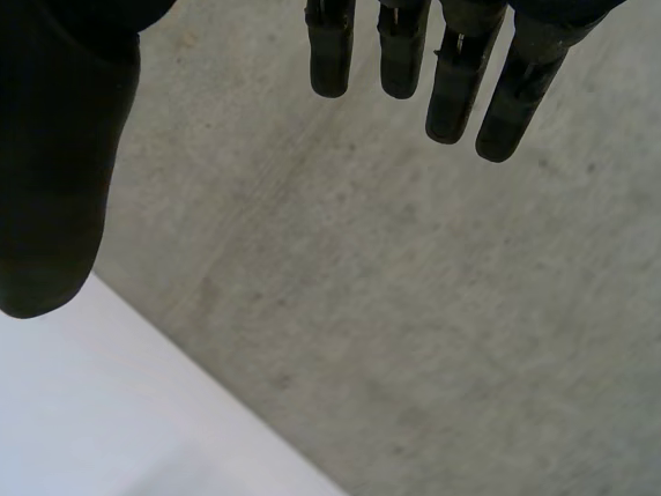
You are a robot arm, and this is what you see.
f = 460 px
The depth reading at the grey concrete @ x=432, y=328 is 66.8 centimeters.
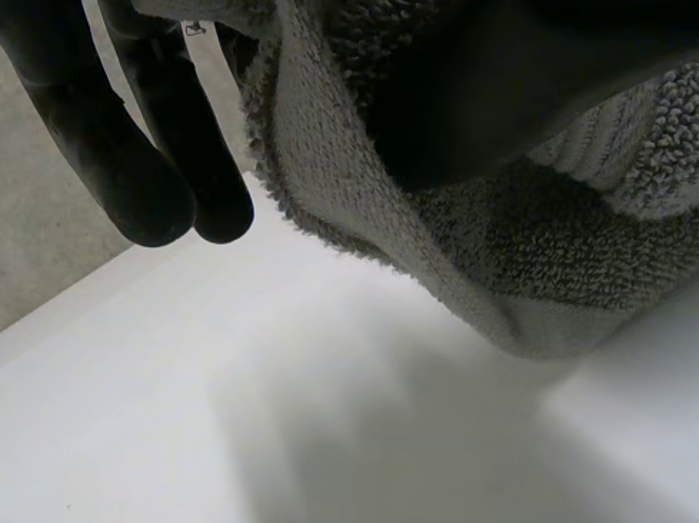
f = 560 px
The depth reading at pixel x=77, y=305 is 56.8 centimeters.
